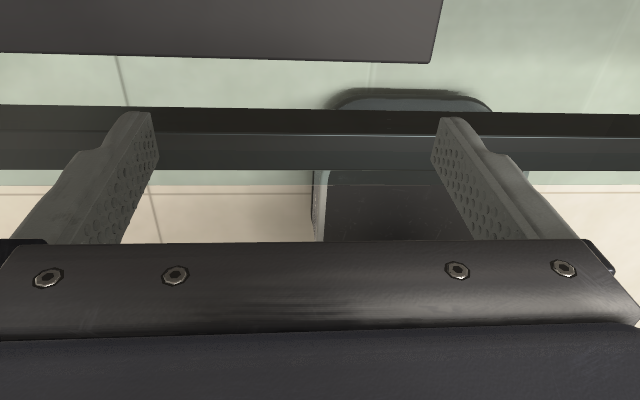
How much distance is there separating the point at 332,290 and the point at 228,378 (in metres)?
0.022

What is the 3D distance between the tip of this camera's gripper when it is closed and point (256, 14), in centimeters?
5.8

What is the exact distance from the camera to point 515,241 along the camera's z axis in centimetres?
8.2

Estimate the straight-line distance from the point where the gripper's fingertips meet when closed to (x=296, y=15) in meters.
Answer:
0.055

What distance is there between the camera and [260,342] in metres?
0.060

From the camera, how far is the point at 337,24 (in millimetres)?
178

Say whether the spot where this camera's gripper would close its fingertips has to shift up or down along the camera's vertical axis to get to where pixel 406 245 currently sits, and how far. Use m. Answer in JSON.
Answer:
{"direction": "down", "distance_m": 0.034}

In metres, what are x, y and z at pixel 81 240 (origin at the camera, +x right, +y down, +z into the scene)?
(-0.058, 0.010, 0.099)

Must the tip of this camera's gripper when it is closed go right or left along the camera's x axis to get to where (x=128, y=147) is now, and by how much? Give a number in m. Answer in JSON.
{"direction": "left", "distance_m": 0.053}

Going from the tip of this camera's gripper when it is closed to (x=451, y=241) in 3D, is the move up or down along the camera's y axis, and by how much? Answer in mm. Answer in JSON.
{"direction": "down", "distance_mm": 33}

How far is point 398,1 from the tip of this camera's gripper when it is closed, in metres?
0.074

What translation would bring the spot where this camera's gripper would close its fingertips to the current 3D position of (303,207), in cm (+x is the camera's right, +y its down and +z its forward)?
(-4.2, 4.8, 108.3)

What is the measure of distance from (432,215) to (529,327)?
36.75 inches

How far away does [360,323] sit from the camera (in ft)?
0.213

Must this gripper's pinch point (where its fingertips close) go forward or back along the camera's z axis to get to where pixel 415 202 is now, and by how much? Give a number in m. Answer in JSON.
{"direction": "forward", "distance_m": 0.780}

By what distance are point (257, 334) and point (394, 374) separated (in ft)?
0.070

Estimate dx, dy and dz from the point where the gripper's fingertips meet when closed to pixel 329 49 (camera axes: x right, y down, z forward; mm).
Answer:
(12, -43, 22)

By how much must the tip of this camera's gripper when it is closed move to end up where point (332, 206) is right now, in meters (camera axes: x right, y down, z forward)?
(0.037, 0.040, 0.769)

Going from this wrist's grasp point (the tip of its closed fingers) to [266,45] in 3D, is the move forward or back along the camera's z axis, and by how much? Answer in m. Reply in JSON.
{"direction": "forward", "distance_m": 0.019}

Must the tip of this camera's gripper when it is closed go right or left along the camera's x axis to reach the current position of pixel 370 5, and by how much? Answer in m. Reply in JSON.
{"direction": "right", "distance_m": 0.030}
